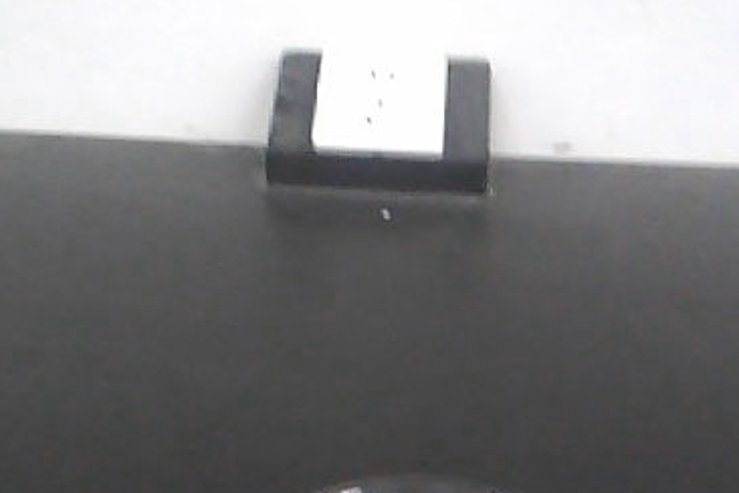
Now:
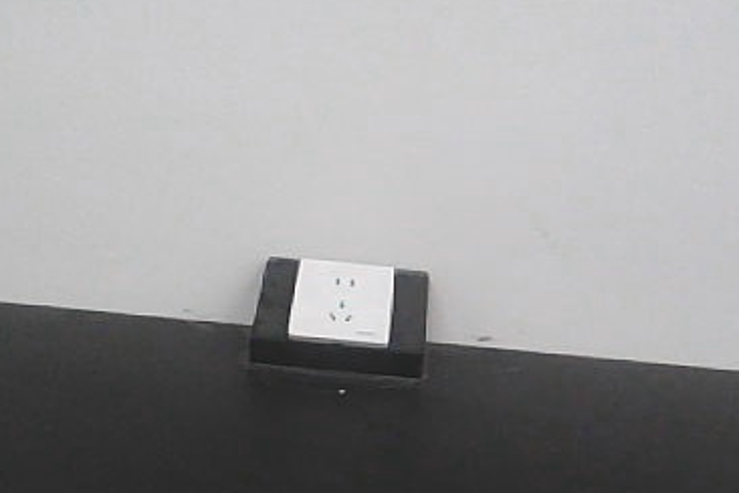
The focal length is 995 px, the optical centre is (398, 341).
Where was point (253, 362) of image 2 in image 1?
[270, 183]
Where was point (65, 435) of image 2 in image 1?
[21, 278]
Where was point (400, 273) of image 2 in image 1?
[454, 62]
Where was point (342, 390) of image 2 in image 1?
[386, 213]
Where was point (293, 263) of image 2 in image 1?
[315, 55]
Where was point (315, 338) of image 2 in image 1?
[348, 150]
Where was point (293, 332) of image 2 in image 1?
[319, 143]
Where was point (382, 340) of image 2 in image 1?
[434, 148]
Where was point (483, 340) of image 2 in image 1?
[561, 146]
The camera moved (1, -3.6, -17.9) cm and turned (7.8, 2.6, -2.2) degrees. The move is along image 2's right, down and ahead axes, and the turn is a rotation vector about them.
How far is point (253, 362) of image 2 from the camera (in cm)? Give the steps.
In image 1: (270, 183)
Lens distortion: small
With the camera's turn undone = (270, 183) rotated by (-7.8, -2.6, 2.2) degrees = (229, 314)
Shift in y = 314 - 362 = -48 px
Pixels from centre = 314 - 341 = -27 px
Depth = (focal length · move down - pixels from centre · move ahead) / shift = (995 · (-3.6) - (-27) · (-17.9)) / (-48) = (-3582 - 483.3) / (-48) = -4065.3 / (-48) = 84.7 cm
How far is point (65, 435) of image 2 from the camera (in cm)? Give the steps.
In image 1: (21, 278)
Lens distortion: small
With the camera's turn undone = (21, 278) rotated by (-7.8, -2.6, 2.2) degrees = (-31, 398)
Shift in x = -31 - 65 = -96 px
Pixels from centre = -31 - 398 = -429 px
Depth = (focal length · move right - pixels from centre · move ahead) / shift = (995 · 1 - (-429) · (-17.9)) / (-96) = (995 - 7679.1) / (-96) = -6684.1 / (-96) = 69.6 cm
